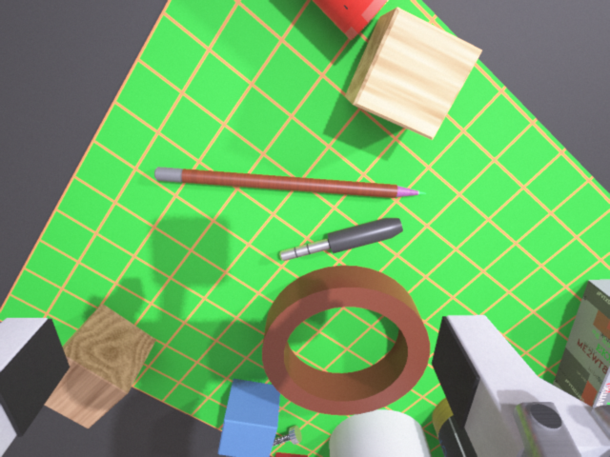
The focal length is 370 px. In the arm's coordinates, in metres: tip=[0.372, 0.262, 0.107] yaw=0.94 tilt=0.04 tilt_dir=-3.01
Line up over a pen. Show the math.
Pen: at (282, 183)
Spot straight below the gripper: (281, 187)
Gap right in the image: about 0.000 m
Gap up in the image: about 0.001 m
Image right, in the arm's axes = (cos(yaw), sin(yaw)) = (cos(0.94), sin(0.94)) = (0.590, 0.808)
Image up, in the arm's axes = (-sin(yaw), cos(yaw)) = (-0.808, 0.590)
Move = gap right * image right + gap up * image up = 0.000 * (0.590, 0.808) + 0.001 * (-0.808, 0.590) = (-0.001, 0.001) m
Target = tip + move = (0.372, 0.262) + (-0.001, 0.001) = (0.371, 0.263) m
Distance to move = sqrt((-0.001)^2 + 0.001^2) = 0.001 m
Lined up before the move (within 0.02 m)? 0.001 < 0.02, so yes
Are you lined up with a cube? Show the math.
Cube: at (411, 72)
Spot straight below the gripper: (281, 187)
Gap right in the image: about 0.053 m
Gap up in the image: about 0.058 m
Image right, in the arm's axes = (cos(yaw), sin(yaw)) = (cos(0.94), sin(0.94)) = (0.590, 0.808)
Image up, in the arm's axes = (-sin(yaw), cos(yaw)) = (-0.808, 0.590)
Move = gap right * image right + gap up * image up = 0.053 * (0.590, 0.808) + 0.058 * (-0.808, 0.590) = (-0.016, 0.077) m
Target = tip + move = (0.372, 0.262) + (-0.016, 0.077) = (0.356, 0.339) m
Distance to move = sqrt((-0.016)^2 + 0.077^2) = 0.079 m
Lined up (within 0.02 m)? 0.079 >= 0.02, so no
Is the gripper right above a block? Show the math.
Block: at (99, 367)
Spot straight below the gripper: (281, 187)
Gap right in the image: about -0.102 m
Gap up in the image: about -0.098 m
Image right, in the arm's axes = (cos(yaw), sin(yaw)) = (cos(0.94), sin(0.94)) = (0.590, 0.808)
Image up, in the arm's axes = (-sin(yaw), cos(yaw)) = (-0.808, 0.590)
Move = gap right * image right + gap up * image up = -0.102 * (0.590, 0.808) + (-0.098) * (-0.808, 0.590) = (0.019, -0.140) m
Target = tip + move = (0.372, 0.262) + (0.019, -0.140) = (0.391, 0.122) m
Distance to move = sqrt(0.019^2 + (-0.140)^2) = 0.141 m
Lined up (within 0.02 m)? 0.141 >= 0.02, so no
